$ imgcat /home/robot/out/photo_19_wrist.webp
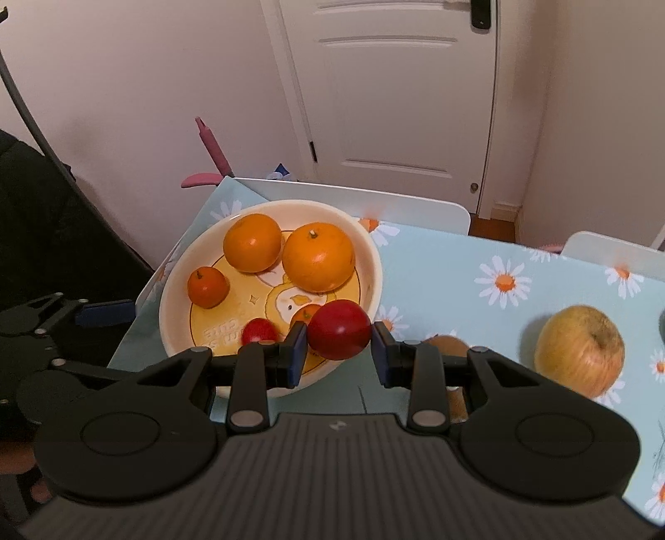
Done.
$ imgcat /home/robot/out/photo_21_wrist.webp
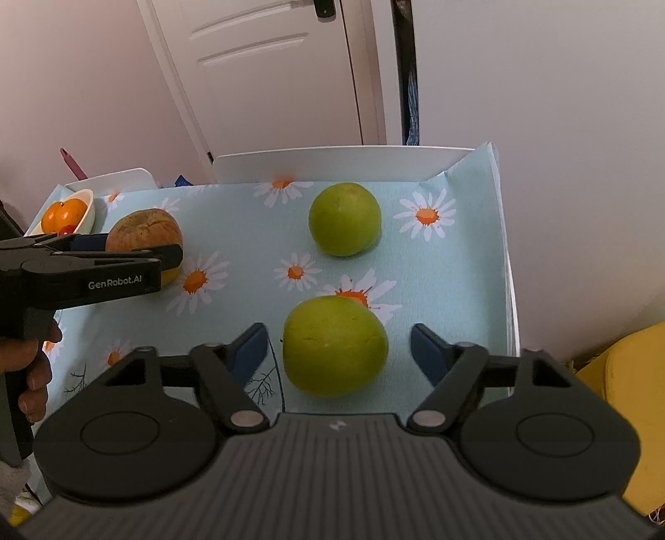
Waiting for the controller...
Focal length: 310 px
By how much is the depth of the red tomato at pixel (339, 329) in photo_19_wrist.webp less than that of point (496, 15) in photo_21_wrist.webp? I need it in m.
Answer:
0.057 m
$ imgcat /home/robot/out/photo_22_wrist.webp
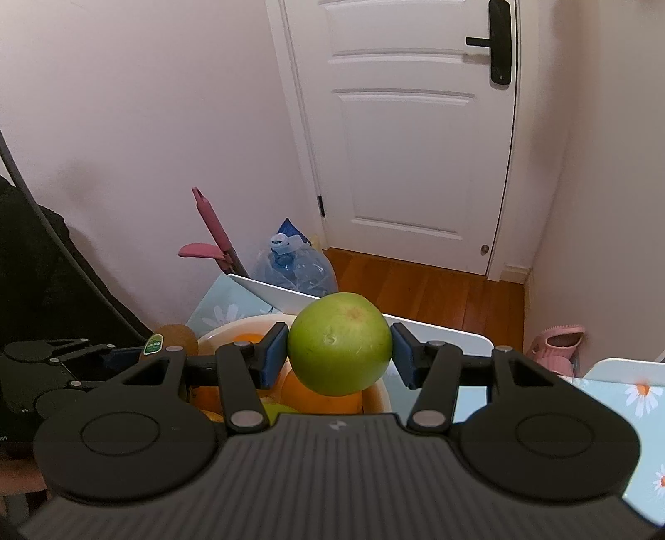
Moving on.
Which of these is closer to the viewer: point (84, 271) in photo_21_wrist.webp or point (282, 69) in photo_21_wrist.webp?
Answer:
point (84, 271) in photo_21_wrist.webp
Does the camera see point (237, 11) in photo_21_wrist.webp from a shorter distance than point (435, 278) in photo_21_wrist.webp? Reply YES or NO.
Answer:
NO
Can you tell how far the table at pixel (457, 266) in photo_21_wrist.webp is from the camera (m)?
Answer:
~0.210 m
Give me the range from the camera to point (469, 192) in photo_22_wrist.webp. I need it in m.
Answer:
~1.070 m
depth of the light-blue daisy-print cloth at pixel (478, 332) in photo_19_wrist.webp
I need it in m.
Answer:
~0.231 m
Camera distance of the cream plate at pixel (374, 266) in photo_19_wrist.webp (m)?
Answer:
~0.248 m
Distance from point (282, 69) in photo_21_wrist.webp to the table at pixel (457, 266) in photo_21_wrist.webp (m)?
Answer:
~1.131 m
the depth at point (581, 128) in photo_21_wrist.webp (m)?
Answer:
~0.245 m
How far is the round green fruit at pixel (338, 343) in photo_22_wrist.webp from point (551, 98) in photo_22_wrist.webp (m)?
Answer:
~1.036 m
